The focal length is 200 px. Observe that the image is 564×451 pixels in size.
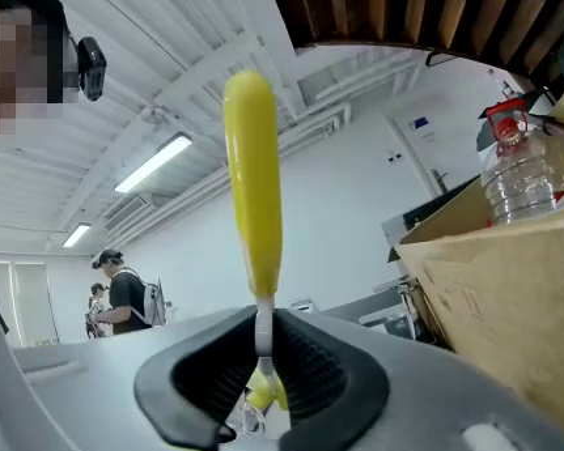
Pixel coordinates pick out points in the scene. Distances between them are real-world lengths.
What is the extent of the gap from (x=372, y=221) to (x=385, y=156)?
2.787ft

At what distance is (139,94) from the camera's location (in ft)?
3.86

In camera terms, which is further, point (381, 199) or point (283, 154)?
point (283, 154)

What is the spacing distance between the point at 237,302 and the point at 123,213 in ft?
7.61

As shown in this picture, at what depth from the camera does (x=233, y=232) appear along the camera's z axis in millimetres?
2829

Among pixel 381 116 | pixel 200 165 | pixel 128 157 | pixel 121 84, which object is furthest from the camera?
pixel 200 165

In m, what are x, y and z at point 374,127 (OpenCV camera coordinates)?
(1.246, -1.275, 2.315)

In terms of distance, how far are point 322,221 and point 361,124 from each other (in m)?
1.41

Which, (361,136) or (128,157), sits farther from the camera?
(361,136)

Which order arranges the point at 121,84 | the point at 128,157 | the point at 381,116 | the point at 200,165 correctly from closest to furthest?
the point at 121,84, the point at 128,157, the point at 381,116, the point at 200,165

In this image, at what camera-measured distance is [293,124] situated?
2.54 m

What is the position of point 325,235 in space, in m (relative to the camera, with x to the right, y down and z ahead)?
(0.541, 0.133, 2.455)

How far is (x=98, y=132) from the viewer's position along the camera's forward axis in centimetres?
137.8

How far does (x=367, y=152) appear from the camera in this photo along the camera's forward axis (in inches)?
92.23

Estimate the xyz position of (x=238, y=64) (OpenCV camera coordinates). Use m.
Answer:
(-0.372, -1.452, 1.431)

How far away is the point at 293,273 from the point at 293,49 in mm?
2441

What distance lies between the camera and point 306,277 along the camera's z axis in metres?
2.49

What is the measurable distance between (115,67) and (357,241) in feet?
9.68

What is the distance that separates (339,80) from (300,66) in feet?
1.81

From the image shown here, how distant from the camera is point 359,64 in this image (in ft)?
5.92

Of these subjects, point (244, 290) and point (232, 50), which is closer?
point (232, 50)

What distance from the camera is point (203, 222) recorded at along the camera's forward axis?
2994mm

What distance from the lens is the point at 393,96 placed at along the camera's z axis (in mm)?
2232
